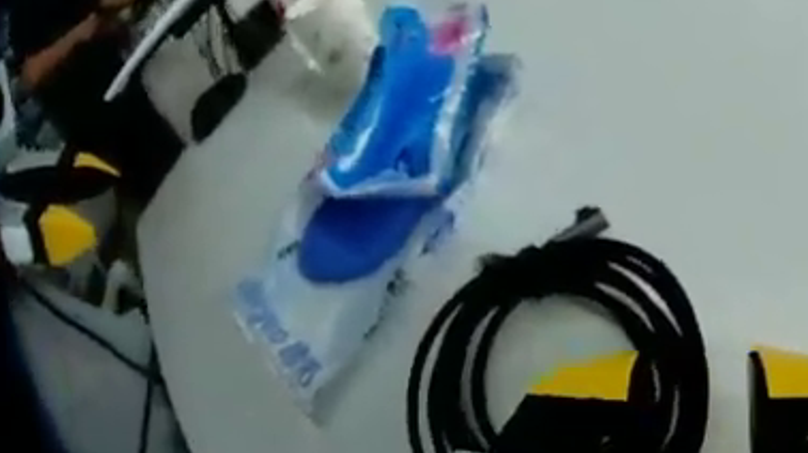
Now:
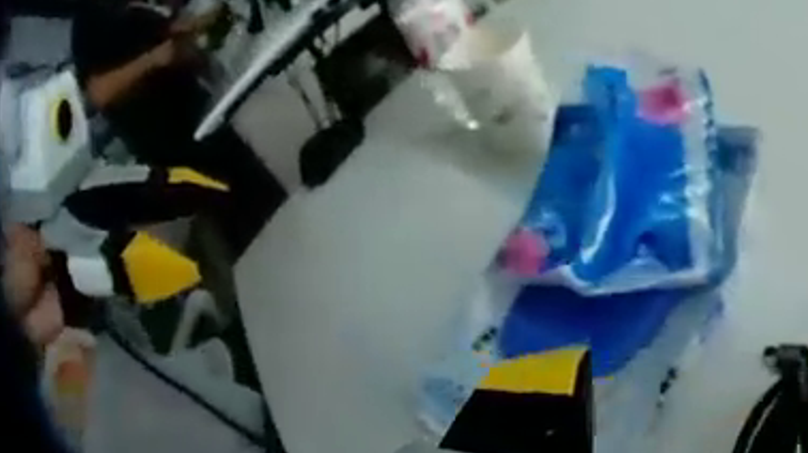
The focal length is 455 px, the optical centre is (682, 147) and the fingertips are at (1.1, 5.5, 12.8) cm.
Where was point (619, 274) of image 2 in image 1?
[366, 182]
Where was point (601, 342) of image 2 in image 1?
[359, 249]
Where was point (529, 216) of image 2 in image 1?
[331, 142]
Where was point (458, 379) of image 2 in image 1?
[264, 281]
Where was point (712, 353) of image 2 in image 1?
[440, 261]
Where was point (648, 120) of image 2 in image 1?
[435, 53]
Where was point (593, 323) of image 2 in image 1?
[359, 233]
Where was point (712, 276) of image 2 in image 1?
[443, 187]
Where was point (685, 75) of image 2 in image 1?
[470, 12]
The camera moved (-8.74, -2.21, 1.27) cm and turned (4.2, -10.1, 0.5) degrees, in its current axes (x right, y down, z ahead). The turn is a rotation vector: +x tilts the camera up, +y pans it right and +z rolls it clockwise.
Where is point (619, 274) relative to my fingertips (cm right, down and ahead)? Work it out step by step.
In image 1: (366, 182)
Lens distortion: too large to triangulate
Depth by eye ≈ 18.2 cm
Right of the camera ≈ -2.6 cm
Down from the camera ≈ 5.3 cm
From the fingertips = (right, down, depth) − fingertips = (-2.6, 5.3, 18.2) − (1.1, 5.5, 12.8) = (-3.7, -0.2, 5.4) cm
Is that point where the fingertips would close? no
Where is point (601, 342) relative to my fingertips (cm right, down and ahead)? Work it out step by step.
In image 1: (359, 249)
Lens distortion: too large to triangulate
Depth by eye ≈ 18.5 cm
Right of the camera ≈ -3.6 cm
Down from the camera ≈ 8.6 cm
From the fingertips = (right, down, depth) − fingertips = (-3.6, 8.6, 18.5) − (1.1, 5.5, 12.8) = (-4.7, 3.1, 5.7) cm
Is that point where the fingertips would close? no
